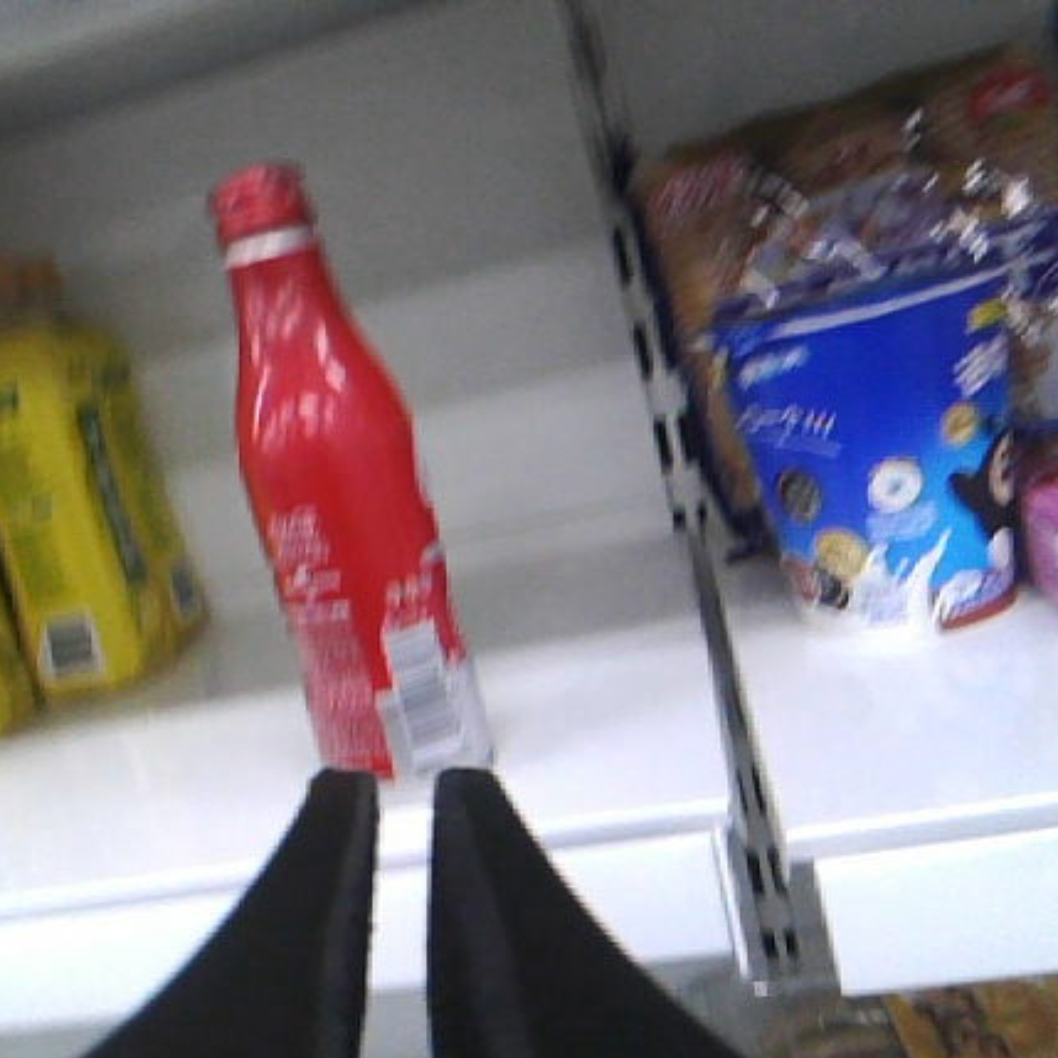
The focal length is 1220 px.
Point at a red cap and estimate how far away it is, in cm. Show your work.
Position in the image: (262, 198)
Endpoints: (214, 211), (302, 189)
Span in the image = sqrt((302 - 214)^2 + (211 - 189)^2) = 91 px
Actual span: about 2.5 cm
Distance from the camera = focal length * actual span / span in the image = 1220 * 2.5 / 91 = 33.5 cm
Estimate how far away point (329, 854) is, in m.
0.099
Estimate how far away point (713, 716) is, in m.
0.368
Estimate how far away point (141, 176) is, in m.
0.637
